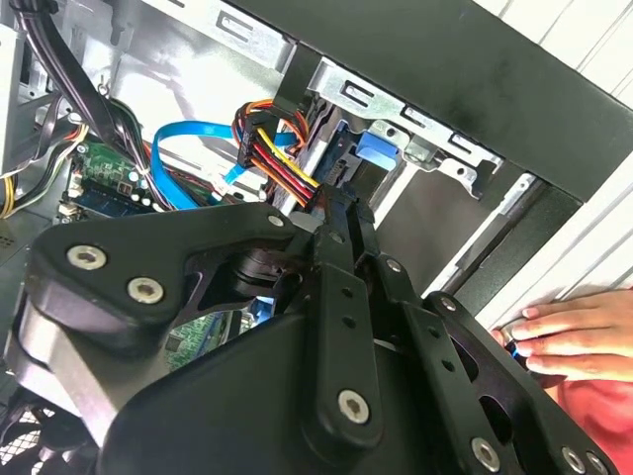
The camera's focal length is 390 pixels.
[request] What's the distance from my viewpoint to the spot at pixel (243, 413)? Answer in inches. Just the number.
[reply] 2.5
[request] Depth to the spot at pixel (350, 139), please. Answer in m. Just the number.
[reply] 0.168
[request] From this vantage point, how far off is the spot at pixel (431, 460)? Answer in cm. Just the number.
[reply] 7.1
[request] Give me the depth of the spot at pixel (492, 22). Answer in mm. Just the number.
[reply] 126
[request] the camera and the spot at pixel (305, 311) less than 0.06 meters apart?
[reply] no
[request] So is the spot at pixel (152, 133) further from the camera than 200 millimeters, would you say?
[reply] yes
